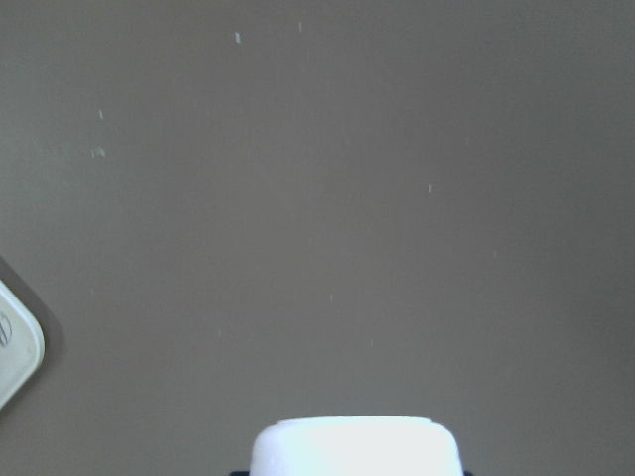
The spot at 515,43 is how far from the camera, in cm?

26.7 cm.

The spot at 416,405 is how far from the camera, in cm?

36.3 cm.

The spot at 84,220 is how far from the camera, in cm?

36.0 cm.

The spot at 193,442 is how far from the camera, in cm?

41.9 cm.

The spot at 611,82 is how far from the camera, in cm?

26.5 cm.

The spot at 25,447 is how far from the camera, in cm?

46.4 cm.

